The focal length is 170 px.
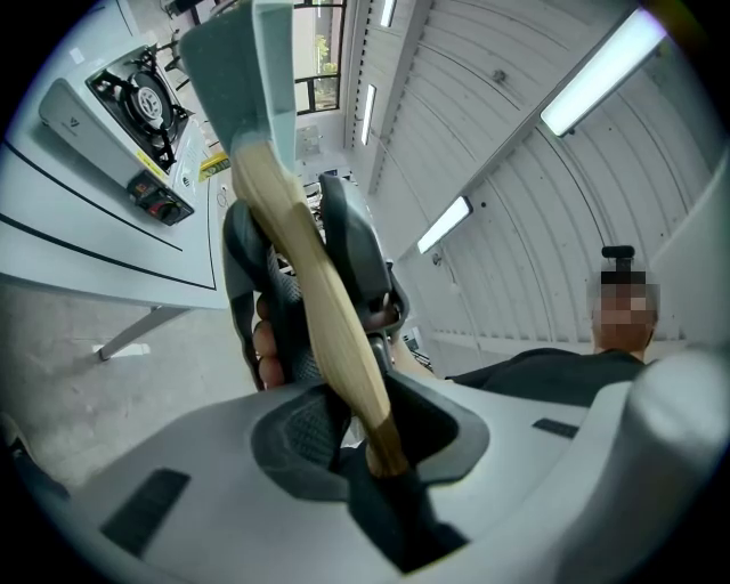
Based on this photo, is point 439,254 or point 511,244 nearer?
point 511,244

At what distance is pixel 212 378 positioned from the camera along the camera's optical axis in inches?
22.16

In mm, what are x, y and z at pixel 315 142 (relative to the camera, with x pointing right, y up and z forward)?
(-1122, 3388, 3118)

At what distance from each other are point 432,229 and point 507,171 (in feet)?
3.403

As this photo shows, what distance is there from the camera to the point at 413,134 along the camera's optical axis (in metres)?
1.923

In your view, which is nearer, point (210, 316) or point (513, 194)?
point (210, 316)

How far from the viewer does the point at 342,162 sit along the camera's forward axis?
151.80 inches

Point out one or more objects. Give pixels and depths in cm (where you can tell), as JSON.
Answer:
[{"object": "stove", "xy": [120, 115]}, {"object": "handle", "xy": [305, 264], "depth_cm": 8.1}, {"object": "pan", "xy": [234, 69]}]

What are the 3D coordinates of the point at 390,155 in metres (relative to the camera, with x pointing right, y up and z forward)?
(0.458, 2.405, 2.587)

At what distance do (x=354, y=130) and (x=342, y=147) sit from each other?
526 mm

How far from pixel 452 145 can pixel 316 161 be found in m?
3.420

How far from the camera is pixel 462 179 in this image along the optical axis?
160.3cm

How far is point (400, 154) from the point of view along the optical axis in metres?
2.359

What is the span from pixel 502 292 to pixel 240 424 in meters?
2.268

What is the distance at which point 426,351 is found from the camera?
3728 millimetres

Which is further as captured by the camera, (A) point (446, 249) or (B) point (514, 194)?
(A) point (446, 249)

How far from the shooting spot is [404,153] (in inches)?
89.71

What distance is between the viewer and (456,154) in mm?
1517
